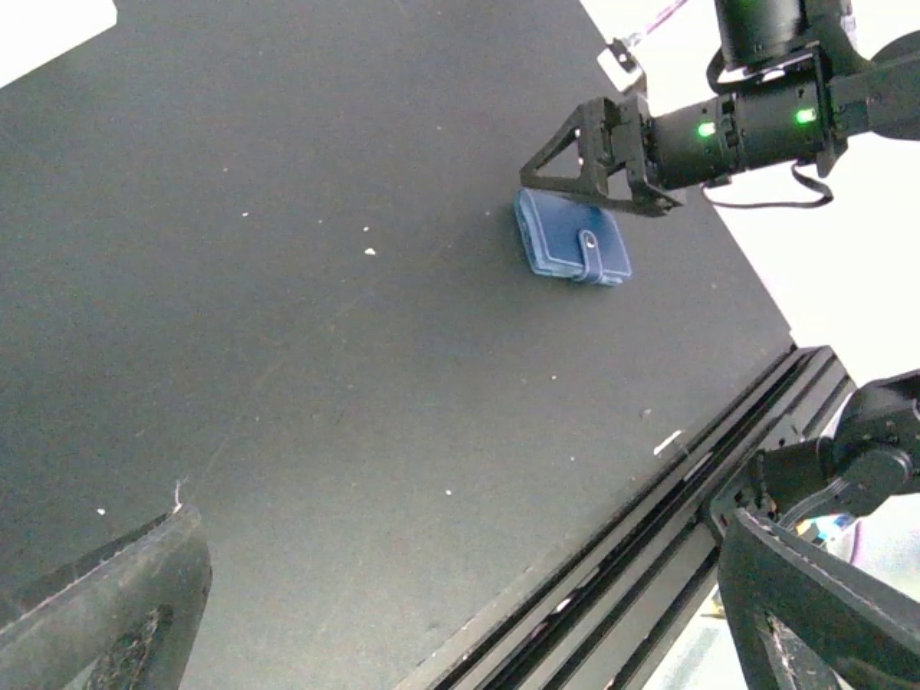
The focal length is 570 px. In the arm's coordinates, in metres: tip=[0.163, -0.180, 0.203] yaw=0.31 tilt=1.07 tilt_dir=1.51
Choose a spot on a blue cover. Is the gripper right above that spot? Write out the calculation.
Blue cover: at (572, 240)
Where the gripper would land: (211, 613)
Gap right in the image ≈ 0.216 m
Gap up in the image ≈ 0.288 m
Image right, in the arm's axes = (cos(yaw), sin(yaw)) = (cos(0.31), sin(0.31)) = (0.952, 0.305)
Image up, in the arm's axes = (-sin(yaw), cos(yaw)) = (-0.305, 0.952)
Move = gap right × image right + gap up × image up = 0.216 × (0.952, 0.305) + 0.288 × (-0.305, 0.952) = (0.118, 0.340) m
Goal = tip + move = (0.163, -0.180) + (0.118, 0.340) = (0.281, 0.160) m
Length of the move = √(0.118² + 0.340²) = 0.360 m
Lined up (within 0.02 m)? 0.360 ≥ 0.02, so no
